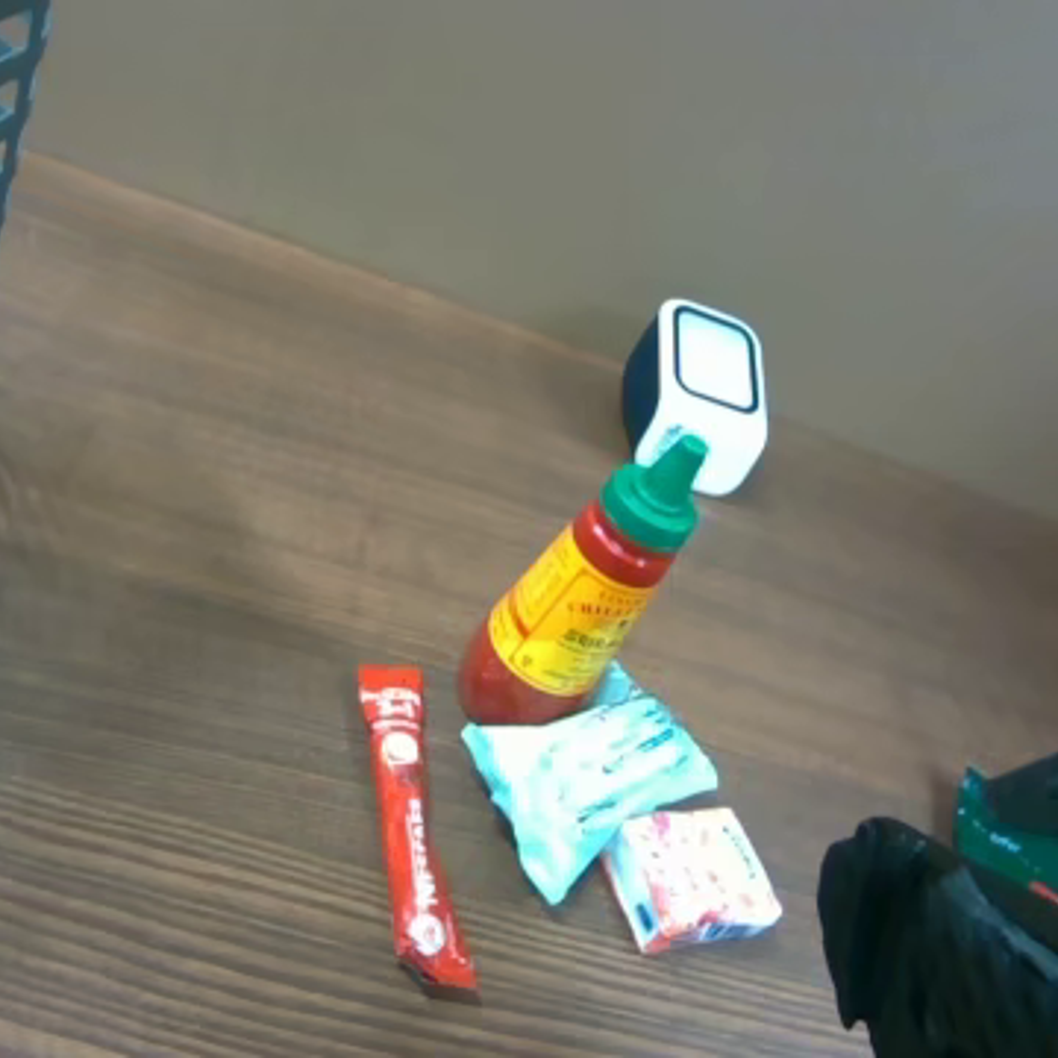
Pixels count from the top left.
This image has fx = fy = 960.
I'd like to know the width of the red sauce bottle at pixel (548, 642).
5.1 centimeters.
